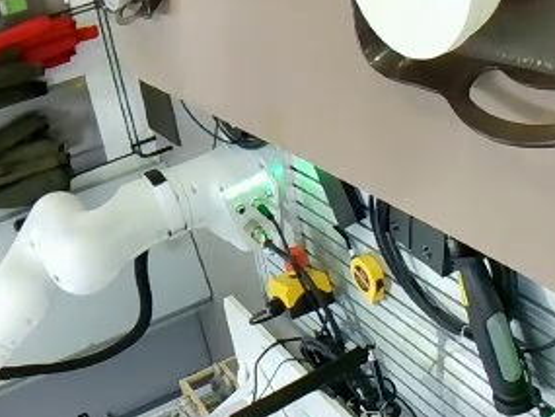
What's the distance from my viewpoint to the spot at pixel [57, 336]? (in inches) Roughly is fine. That's 176 in.
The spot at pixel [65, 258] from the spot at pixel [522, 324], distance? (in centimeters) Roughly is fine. Just about 65 cm.
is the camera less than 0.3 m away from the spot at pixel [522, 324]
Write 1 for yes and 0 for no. 0
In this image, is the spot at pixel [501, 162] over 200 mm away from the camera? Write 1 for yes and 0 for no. 1
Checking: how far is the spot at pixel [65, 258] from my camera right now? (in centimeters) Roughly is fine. 101 cm from the camera.
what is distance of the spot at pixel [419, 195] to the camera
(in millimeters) The depth is 528 mm.
